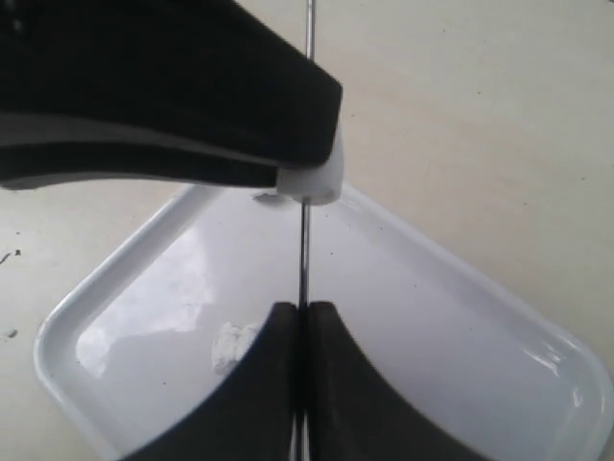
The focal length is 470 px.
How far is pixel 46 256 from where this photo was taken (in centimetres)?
29.3

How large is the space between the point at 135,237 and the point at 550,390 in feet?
0.793

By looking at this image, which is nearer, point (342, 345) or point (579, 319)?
point (342, 345)

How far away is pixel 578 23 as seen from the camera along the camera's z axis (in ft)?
1.190

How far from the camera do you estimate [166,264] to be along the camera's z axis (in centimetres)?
28.4

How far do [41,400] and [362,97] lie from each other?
0.888 ft

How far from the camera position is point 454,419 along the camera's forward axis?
0.782 feet

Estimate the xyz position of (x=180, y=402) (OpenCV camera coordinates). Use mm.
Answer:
(-65, 100, 249)

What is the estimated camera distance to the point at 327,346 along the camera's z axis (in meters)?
0.093

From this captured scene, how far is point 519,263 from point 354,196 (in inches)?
4.07

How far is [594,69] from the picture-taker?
341mm

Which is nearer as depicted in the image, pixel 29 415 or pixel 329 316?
pixel 329 316

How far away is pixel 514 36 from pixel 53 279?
0.361 metres

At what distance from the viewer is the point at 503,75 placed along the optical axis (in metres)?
0.342

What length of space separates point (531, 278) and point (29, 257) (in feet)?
0.982

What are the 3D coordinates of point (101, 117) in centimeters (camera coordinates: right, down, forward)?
(-2.7, -1.2, 6.3)

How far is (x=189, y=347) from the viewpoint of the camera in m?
0.261

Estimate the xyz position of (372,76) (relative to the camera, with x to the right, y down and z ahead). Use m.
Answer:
(0.049, -0.098, 0.348)

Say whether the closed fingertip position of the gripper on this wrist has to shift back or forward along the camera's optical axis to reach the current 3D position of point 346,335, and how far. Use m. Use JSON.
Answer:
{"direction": "back", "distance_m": 0.022}

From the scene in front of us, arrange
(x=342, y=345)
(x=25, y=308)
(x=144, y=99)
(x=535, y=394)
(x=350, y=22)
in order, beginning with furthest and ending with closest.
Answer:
(x=350, y=22)
(x=25, y=308)
(x=535, y=394)
(x=342, y=345)
(x=144, y=99)

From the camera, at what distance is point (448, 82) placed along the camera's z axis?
0.342 meters

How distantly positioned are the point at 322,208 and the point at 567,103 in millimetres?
187

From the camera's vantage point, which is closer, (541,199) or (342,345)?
(342,345)

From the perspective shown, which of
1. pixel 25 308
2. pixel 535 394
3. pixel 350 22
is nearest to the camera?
pixel 535 394

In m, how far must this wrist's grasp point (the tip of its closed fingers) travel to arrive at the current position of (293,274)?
0.158

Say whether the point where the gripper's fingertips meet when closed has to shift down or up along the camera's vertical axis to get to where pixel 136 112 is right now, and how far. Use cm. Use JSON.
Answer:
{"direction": "up", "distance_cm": 4.5}

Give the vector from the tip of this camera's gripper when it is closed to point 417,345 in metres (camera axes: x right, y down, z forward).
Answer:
(0.061, 0.041, 0.135)
